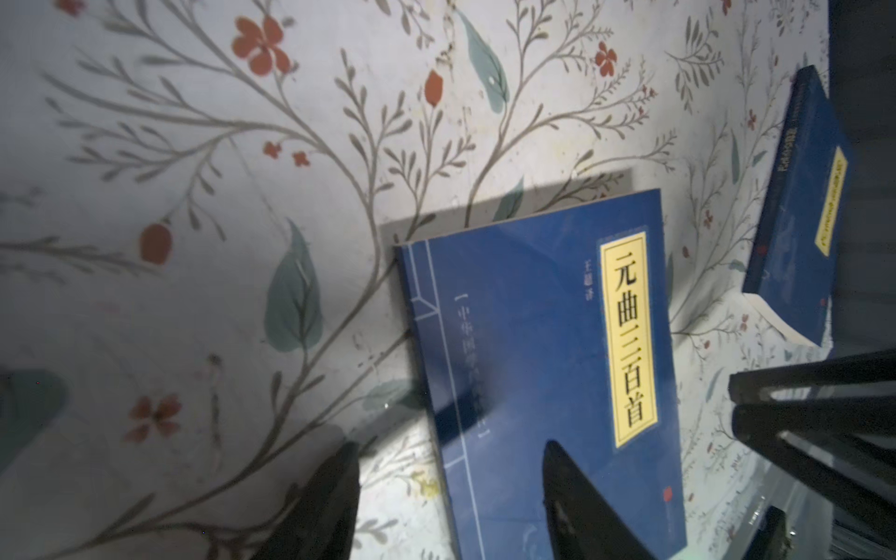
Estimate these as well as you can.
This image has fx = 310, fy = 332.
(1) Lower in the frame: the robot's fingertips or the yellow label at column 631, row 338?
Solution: the robot's fingertips
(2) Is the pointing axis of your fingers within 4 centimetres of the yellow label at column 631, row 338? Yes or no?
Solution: no
